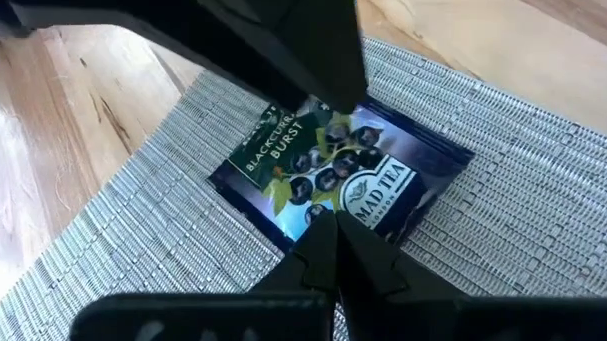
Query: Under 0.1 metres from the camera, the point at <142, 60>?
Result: No.
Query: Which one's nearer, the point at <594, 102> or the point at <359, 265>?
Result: The point at <359, 265>.
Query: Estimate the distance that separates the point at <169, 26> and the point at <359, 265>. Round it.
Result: Approx. 0.08 metres.
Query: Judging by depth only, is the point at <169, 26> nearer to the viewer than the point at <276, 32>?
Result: No.
